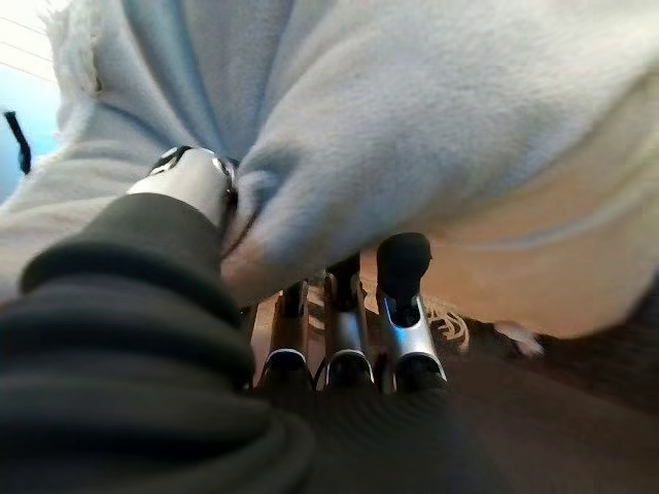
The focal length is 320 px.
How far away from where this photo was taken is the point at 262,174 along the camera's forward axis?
0.247 feet

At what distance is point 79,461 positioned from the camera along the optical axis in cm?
3.8

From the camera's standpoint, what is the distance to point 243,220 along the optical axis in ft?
0.253

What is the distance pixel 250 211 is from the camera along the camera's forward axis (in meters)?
0.077
